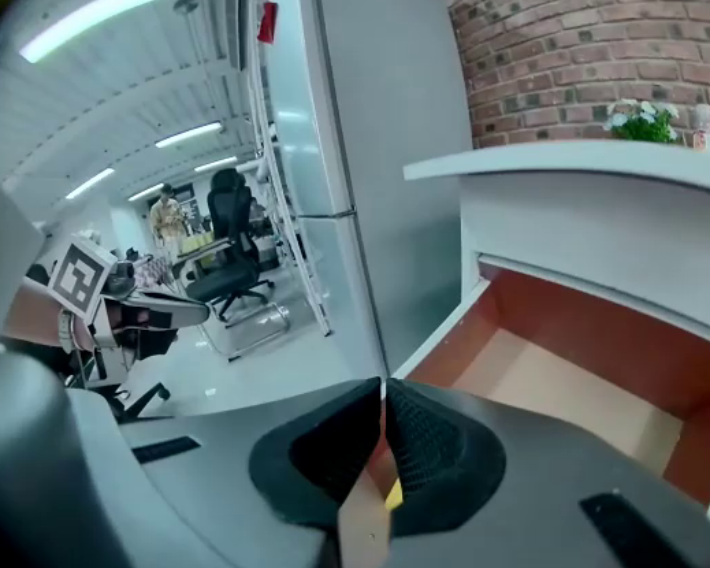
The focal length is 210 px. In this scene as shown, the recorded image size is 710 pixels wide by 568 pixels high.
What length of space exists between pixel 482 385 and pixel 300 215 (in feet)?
2.458

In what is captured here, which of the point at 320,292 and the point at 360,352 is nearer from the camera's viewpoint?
the point at 360,352

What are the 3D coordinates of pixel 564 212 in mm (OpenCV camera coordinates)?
(142, -50, 95)

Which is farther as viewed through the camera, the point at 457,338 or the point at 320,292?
the point at 320,292

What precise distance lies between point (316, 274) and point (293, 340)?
0.573m

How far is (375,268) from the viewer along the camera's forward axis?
1.714 feet

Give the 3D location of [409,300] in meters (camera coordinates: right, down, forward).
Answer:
(0.167, 0.051, 0.615)

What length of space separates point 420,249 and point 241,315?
1.646m

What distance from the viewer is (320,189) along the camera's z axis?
45.0 cm

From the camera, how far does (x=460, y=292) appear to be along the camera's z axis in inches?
29.41

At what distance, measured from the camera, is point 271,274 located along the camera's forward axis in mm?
2555

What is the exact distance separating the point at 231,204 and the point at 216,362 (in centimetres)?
106.8

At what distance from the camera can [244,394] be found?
0.930 metres

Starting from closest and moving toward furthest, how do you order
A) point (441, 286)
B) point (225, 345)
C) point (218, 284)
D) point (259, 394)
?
point (441, 286)
point (259, 394)
point (218, 284)
point (225, 345)

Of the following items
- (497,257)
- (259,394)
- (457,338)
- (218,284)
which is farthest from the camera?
(218,284)

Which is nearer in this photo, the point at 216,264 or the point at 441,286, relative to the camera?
the point at 441,286

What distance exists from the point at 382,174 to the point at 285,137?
41.2 cm

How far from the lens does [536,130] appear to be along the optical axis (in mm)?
386

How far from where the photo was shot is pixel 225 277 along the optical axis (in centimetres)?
113.9

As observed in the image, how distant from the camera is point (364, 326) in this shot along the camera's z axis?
56.7 cm

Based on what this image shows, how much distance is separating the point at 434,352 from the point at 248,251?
5.881 ft

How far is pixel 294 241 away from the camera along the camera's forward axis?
96.3 centimetres

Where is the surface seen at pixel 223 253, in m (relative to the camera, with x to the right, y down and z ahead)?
(-1.001, -0.222, 1.459)
